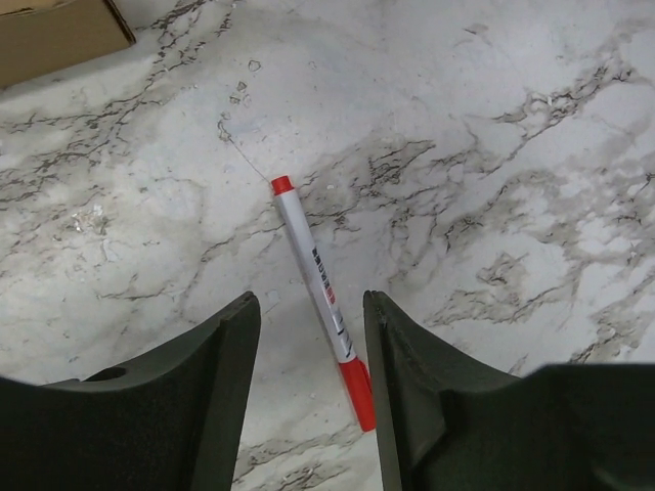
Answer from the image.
distance from the pen @ x=312, y=270 to the surface at x=413, y=456 is roughly 5.3 inches
Between the surface at x=274, y=51 and the surface at x=394, y=337, the greater distance from the camera belongs to the surface at x=274, y=51.
Looking through the camera, the pen @ x=312, y=270 is about 7.9 inches away.
A straight line from the surface at x=274, y=51 to the surface at x=344, y=470 would be 8.9 inches long.
Subtracting the depth of the surface at x=413, y=456 from that of the surface at x=264, y=313 gives 5.3 inches.
Looking at the surface at x=218, y=82 and the surface at x=620, y=268, the one further back is the surface at x=620, y=268.
